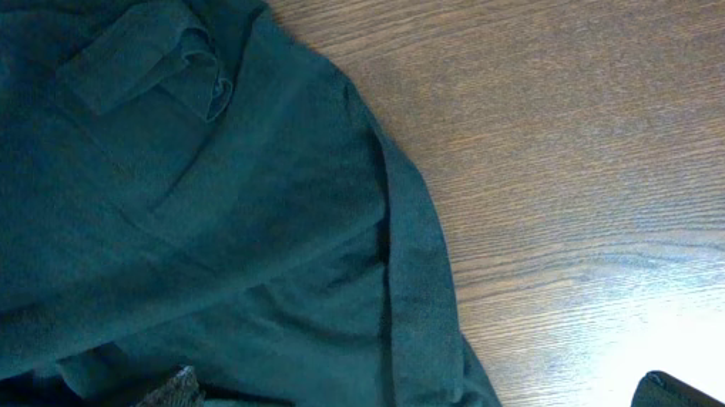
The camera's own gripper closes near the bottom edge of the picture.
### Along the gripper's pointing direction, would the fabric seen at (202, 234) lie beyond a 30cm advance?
No

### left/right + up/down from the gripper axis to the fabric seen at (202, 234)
15cm to the left; 7cm down

